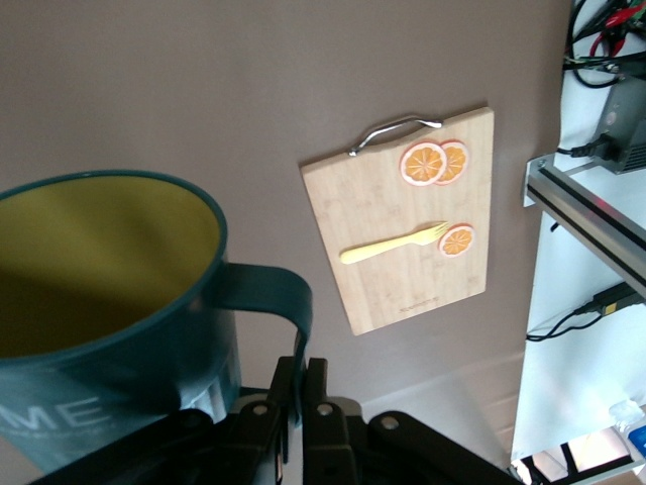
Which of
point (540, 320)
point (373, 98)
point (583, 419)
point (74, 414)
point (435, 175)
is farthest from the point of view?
point (583, 419)

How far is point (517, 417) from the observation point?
110.7 centimetres

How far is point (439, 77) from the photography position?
0.434 metres

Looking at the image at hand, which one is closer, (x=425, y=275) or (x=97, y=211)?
(x=97, y=211)

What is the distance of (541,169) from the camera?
1.760 ft

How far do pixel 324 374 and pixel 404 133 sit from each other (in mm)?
379

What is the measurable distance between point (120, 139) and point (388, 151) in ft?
0.952

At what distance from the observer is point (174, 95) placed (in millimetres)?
385

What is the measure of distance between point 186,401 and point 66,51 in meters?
0.365

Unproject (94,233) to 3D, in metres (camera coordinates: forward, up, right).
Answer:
(0.149, 0.005, -0.089)

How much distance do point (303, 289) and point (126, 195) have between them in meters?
0.075

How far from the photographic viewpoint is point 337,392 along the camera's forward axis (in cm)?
79.8

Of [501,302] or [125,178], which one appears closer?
[125,178]

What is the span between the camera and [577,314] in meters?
0.816

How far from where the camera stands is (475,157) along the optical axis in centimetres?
49.3

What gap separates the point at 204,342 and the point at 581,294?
2.863 ft

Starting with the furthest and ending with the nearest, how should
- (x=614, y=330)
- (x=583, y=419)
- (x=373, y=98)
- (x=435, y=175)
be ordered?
(x=583, y=419)
(x=614, y=330)
(x=435, y=175)
(x=373, y=98)

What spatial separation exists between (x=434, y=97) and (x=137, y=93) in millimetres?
316

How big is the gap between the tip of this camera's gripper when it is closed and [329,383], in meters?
0.640

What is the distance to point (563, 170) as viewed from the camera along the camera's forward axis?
563mm

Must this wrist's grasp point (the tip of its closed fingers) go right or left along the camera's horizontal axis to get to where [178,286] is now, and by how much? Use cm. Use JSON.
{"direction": "left", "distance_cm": 5.2}

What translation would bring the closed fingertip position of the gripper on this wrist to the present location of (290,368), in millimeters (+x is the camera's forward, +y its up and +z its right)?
(-14, 15, -4)

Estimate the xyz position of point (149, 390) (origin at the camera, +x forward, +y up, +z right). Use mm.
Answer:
(106, -39, -48)

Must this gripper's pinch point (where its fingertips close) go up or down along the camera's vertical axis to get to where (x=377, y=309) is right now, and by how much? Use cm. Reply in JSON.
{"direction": "down", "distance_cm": 4.0}

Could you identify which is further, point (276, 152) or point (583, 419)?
point (583, 419)

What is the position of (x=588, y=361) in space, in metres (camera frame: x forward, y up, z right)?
(0.988, -0.291, 0.670)

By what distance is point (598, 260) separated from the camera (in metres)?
0.730
